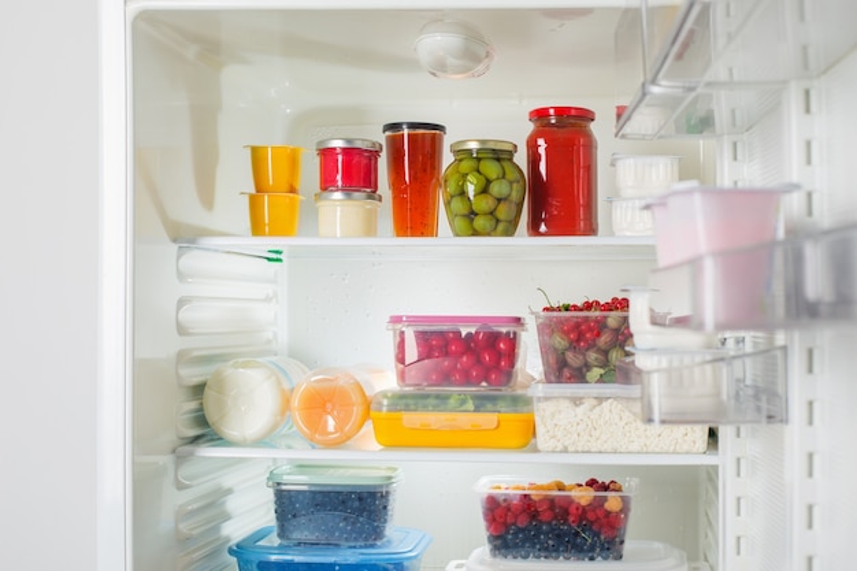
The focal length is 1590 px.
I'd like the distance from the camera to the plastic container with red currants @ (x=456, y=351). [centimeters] 175.8cm
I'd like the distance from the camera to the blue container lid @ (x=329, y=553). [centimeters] 179.0cm
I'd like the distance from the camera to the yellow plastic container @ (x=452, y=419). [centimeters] 175.5cm
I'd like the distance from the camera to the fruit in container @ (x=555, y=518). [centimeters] 174.3cm
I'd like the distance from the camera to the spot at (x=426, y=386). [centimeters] 176.9cm
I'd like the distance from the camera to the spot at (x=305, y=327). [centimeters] 205.1cm
